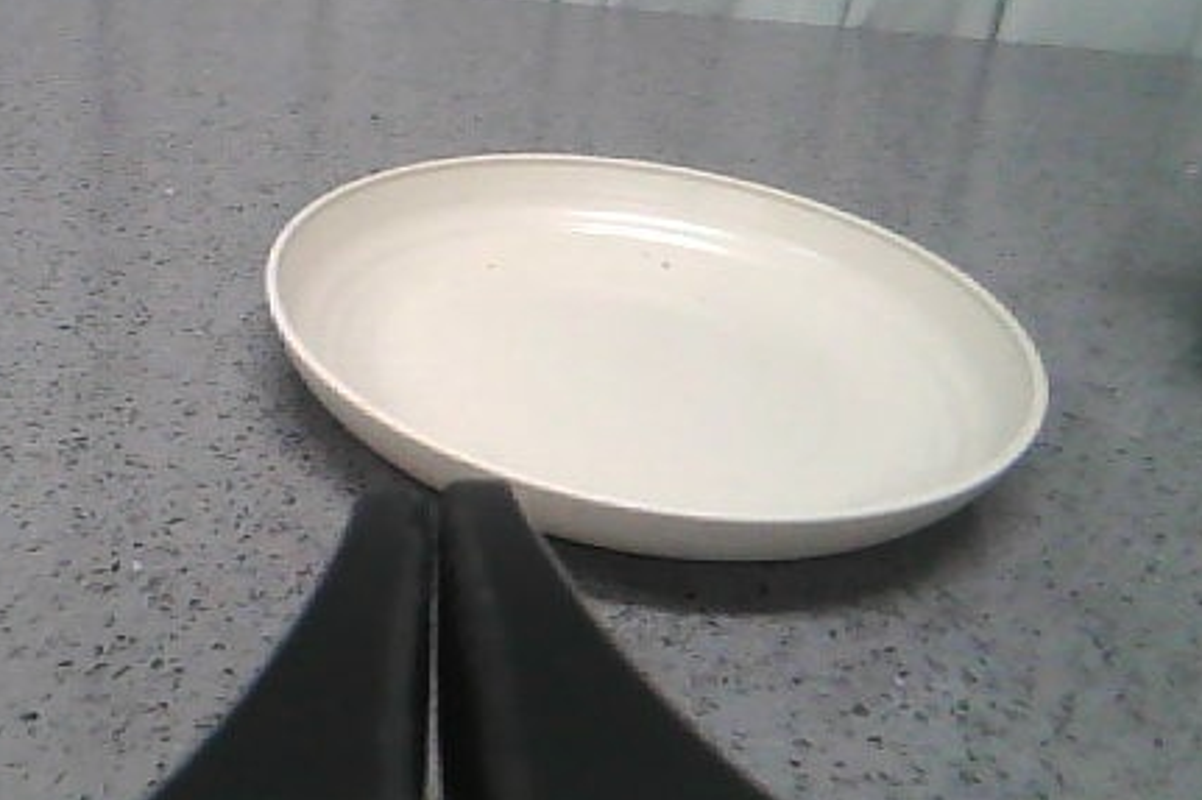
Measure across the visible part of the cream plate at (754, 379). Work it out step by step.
Physical size ~ 18.7 cm
Edges: (270, 282), (1033, 435)
Size in the image = sqrt((1033 - 270)**2 + (435 - 282)**2) = 778 px
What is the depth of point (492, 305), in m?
0.393
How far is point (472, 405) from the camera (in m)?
0.345
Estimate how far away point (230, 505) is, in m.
0.310
